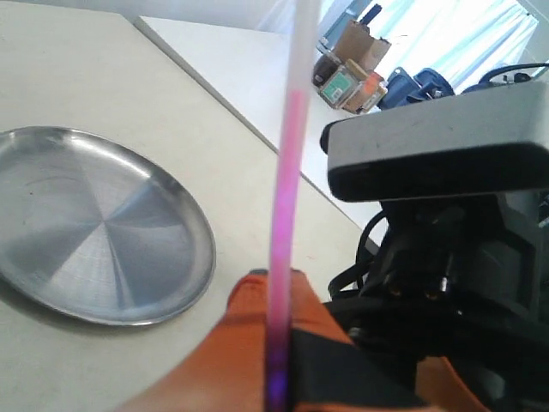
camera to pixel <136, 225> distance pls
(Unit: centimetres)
48.9 centimetres
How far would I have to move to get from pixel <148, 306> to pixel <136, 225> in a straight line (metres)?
0.110 metres
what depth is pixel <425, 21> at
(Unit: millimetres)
3914 millimetres
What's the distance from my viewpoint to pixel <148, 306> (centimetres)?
41.4 centimetres
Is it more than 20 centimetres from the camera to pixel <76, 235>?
yep
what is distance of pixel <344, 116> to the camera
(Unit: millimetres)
1702 millimetres
